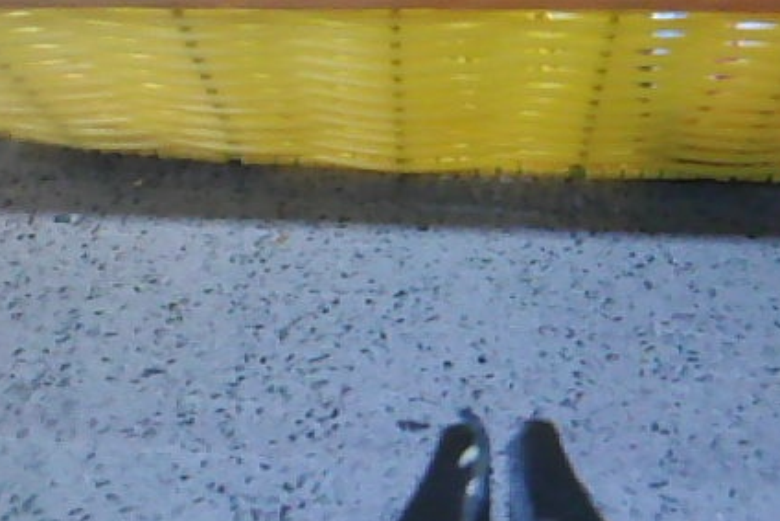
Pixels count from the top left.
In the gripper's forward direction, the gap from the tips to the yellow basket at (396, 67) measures 103 mm.
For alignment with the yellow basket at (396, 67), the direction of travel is left.
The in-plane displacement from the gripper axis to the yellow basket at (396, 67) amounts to 19 mm left and 37 mm up.
